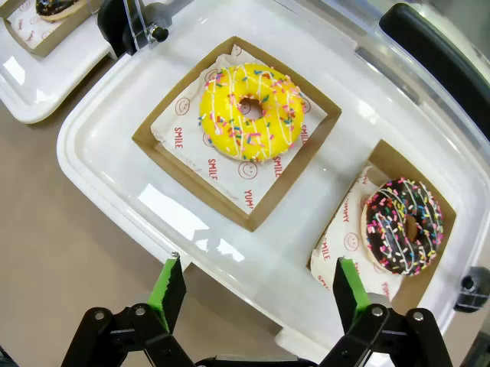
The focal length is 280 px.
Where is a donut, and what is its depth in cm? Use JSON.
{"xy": [242, 138], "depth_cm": 22.6}
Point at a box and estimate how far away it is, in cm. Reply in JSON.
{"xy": [143, 138], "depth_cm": 22.9}
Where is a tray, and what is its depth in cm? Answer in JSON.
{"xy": [259, 265], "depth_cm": 24.3}
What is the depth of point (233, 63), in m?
0.248
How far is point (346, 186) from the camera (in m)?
0.264
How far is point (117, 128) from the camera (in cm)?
24.6
